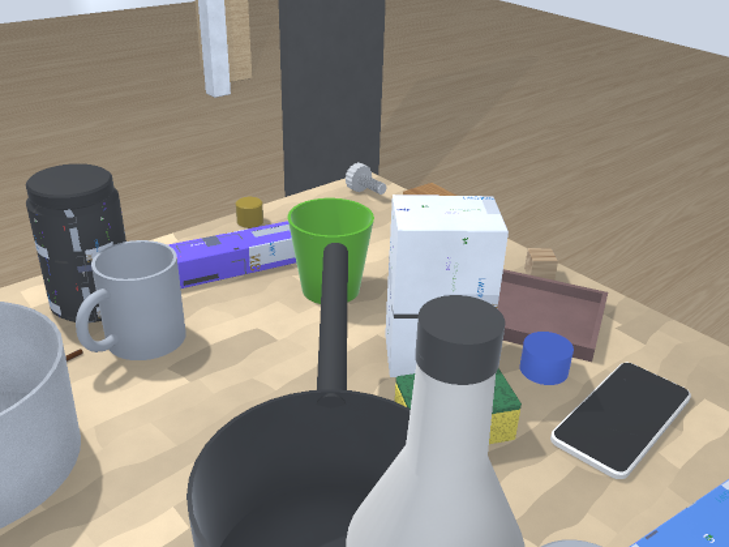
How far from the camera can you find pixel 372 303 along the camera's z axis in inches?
31.99

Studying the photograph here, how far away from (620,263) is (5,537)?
83.20 inches

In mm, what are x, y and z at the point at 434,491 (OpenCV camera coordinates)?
(26, 81, 278)

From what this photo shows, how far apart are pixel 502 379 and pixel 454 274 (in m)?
0.099

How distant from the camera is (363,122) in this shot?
2.270 meters

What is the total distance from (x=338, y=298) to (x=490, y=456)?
0.182 metres

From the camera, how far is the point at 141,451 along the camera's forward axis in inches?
24.33

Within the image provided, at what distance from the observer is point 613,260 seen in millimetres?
2369

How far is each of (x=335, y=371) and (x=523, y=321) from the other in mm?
297

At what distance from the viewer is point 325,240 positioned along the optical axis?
2.471 ft

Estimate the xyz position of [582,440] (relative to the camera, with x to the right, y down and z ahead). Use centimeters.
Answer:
(18.4, 14.1, 62.5)

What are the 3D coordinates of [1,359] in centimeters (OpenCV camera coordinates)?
(-30.6, 7.3, 65.4)

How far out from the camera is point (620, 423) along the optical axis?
644 mm

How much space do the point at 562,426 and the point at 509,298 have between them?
0.692 ft

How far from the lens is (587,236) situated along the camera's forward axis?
250.2 cm

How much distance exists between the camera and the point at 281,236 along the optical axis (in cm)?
86.5

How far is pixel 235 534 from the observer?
543 millimetres
